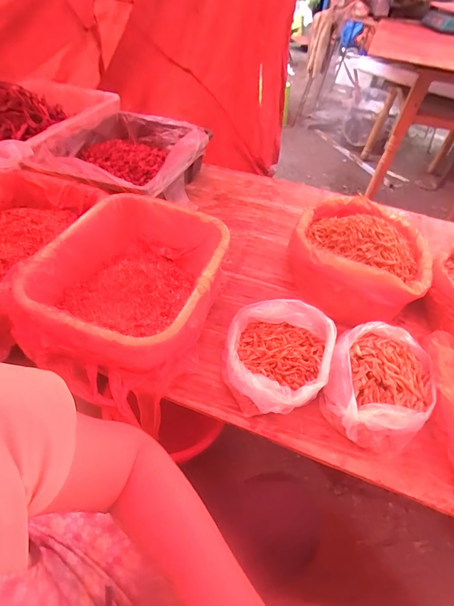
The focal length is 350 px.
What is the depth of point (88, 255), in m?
0.628
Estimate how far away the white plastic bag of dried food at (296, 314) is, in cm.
64.3
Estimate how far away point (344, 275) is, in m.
0.756
